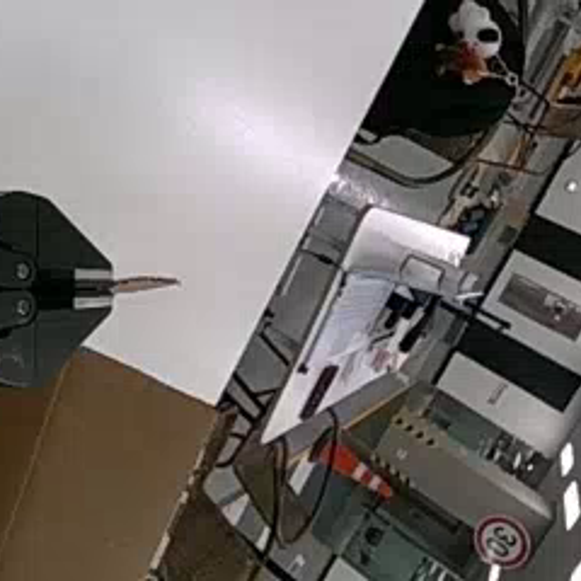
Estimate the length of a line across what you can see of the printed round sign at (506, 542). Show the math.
Actual span ≈ 43.8 cm
Endpoints: (475, 542), (528, 542)
Span in the image = 528 − 475 = 53 px
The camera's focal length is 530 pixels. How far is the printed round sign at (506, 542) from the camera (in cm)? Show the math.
Depth = focal length × actual span ÷ span in the image = 530 × 43.8 ÷ 53 = 438.0 cm
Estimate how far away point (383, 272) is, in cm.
130.2
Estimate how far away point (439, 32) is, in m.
1.061
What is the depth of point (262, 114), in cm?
44.5
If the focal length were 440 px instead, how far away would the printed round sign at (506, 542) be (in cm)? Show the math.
Depth = focal length × actual span ÷ span in the image = 440 × 43.8 ÷ 53 = 363.6 cm
